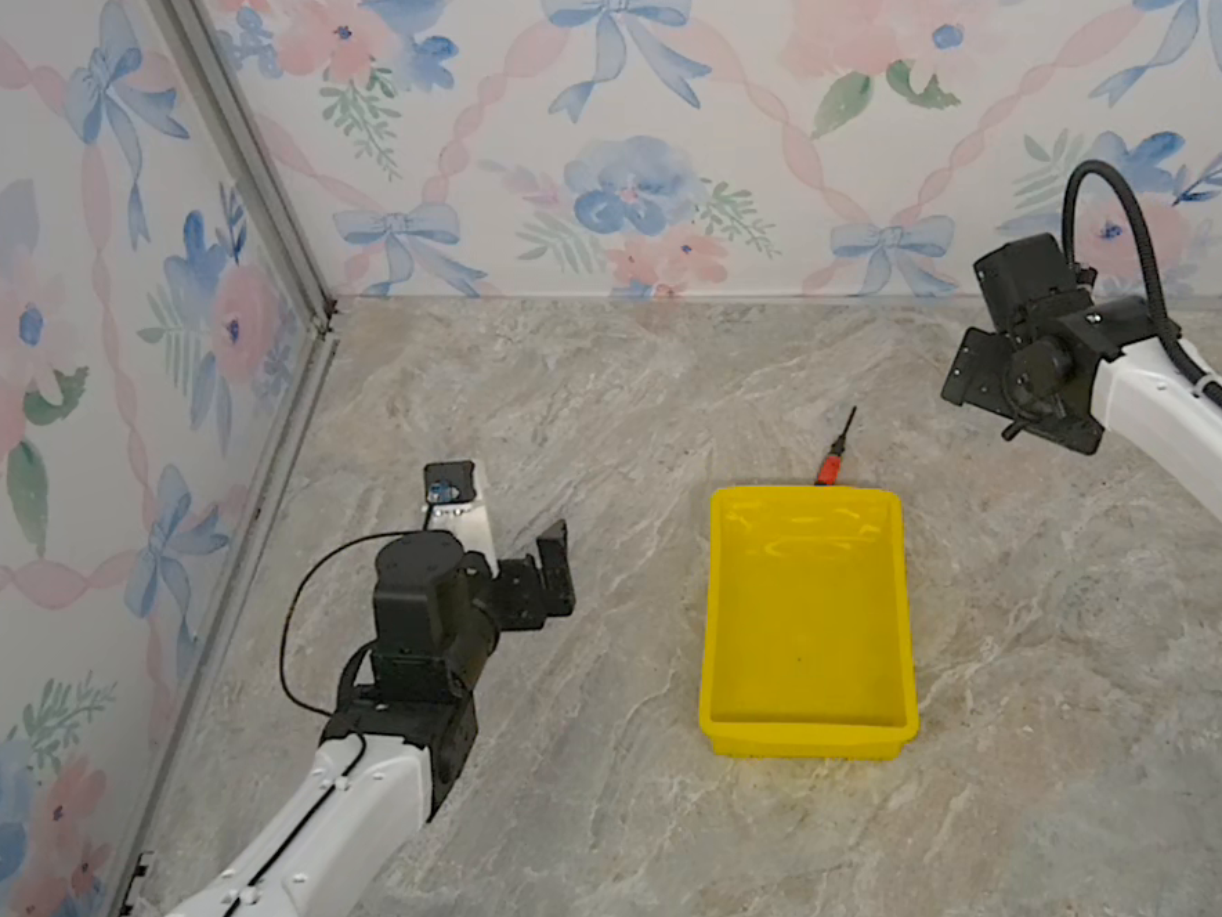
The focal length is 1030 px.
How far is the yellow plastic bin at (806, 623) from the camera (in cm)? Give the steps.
Edge pixels: (701, 623), (911, 623)
True span ≈ 18.2 cm
Span in pixels = 911 - 701 = 210 px
Distance = focal length · true span / span in pixels = 1030 · 18.2 / 210 = 89.3 cm
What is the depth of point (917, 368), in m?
1.169
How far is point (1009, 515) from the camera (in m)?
1.046
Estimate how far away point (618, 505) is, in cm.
105.2
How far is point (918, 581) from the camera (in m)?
0.998
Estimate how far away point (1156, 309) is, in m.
0.658
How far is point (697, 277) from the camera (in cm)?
123.5
